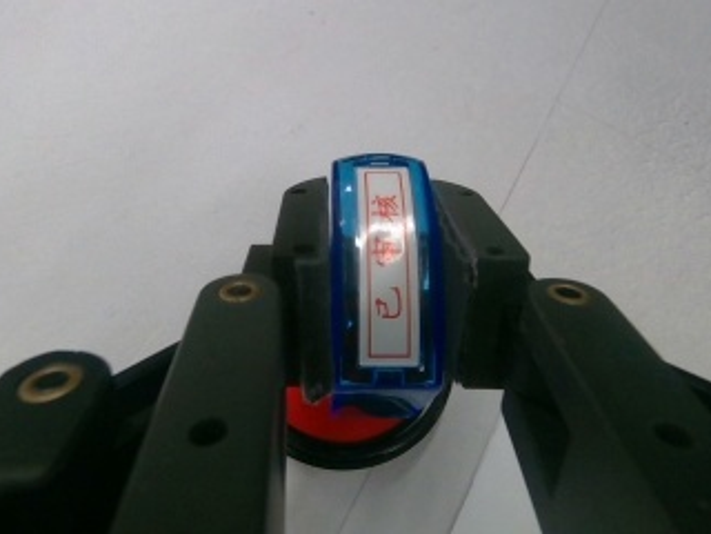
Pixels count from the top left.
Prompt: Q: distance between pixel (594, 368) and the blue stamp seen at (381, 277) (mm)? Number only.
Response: 42

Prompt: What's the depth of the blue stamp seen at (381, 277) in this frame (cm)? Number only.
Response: 9.4

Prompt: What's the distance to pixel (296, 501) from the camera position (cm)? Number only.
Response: 13.5

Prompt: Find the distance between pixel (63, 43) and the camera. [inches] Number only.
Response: 7.8

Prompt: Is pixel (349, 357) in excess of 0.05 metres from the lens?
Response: Yep

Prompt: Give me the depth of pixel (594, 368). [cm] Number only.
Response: 6.3

